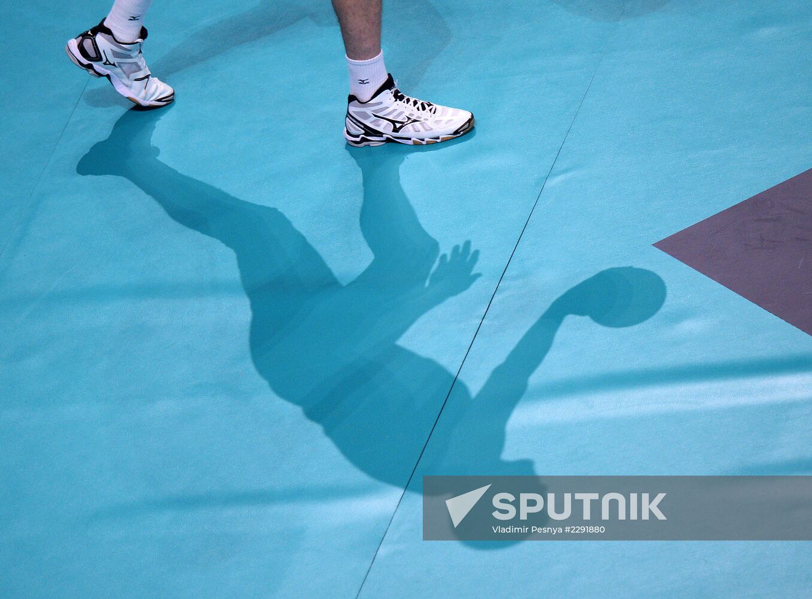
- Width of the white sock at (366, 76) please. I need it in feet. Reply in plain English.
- I'd say 0.3ft.
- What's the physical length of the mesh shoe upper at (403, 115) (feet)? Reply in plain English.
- I make the mesh shoe upper at (403, 115) about 1.0ft.
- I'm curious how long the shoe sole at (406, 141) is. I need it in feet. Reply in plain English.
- Estimated 1.0ft.
